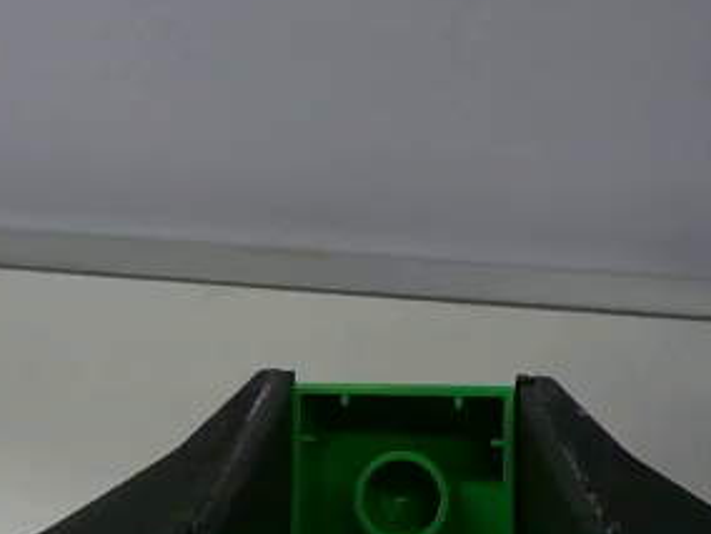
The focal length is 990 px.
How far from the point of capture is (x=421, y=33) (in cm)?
38.6

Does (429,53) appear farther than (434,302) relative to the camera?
No

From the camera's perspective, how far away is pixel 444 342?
0.47 metres

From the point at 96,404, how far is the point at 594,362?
23.3 cm

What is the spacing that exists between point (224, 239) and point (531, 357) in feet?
0.57

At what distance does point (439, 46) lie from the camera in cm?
39.1

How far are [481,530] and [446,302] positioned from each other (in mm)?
355

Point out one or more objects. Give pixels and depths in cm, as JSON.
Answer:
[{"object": "dark green brick", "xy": [406, 530], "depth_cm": 13.5}]

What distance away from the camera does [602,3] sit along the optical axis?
1.181ft

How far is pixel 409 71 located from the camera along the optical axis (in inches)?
15.92

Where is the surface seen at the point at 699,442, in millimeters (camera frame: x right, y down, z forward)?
(153, 78, 432)

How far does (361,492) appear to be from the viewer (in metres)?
0.13

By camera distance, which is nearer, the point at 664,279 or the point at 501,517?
the point at 501,517

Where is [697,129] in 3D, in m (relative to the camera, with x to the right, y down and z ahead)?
(0.144, -0.058, 0.409)

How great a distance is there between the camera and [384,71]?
406 millimetres

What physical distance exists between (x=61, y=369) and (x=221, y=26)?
0.19 m

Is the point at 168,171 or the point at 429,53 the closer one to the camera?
the point at 429,53

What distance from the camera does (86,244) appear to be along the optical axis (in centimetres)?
52.6
